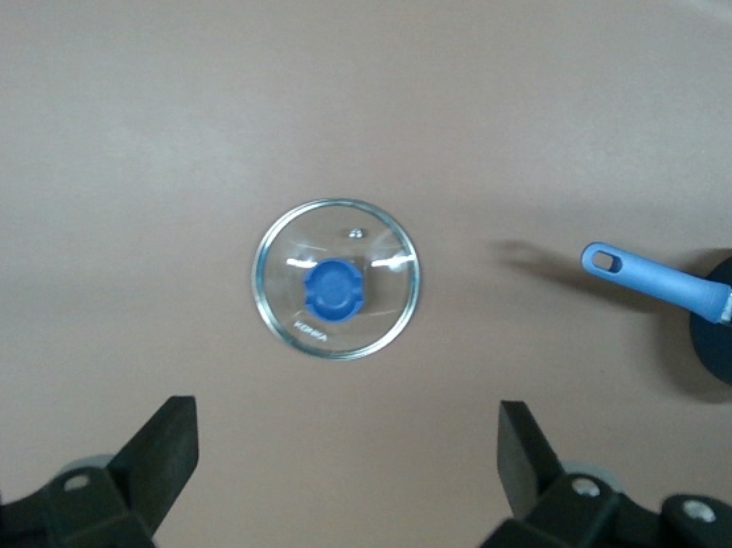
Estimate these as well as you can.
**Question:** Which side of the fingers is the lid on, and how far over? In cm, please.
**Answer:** Left by 3.2cm

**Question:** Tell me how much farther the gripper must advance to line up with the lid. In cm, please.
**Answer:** 32.4cm

